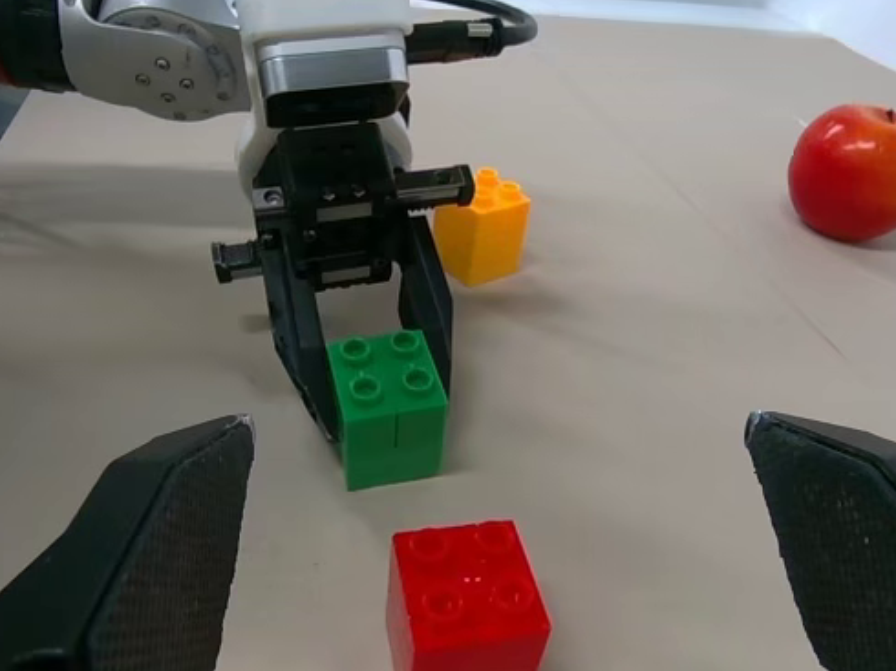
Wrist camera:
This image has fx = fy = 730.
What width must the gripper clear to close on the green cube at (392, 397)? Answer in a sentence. It's about 33 millimeters across.
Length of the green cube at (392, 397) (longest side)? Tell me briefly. Approximately 49 millimeters.
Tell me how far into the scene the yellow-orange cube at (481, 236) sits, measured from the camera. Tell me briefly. 322 millimeters, roughly.
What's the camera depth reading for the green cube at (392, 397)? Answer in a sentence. Its depth is about 224 millimeters.
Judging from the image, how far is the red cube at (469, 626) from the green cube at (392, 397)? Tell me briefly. Looks like 79 millimeters.
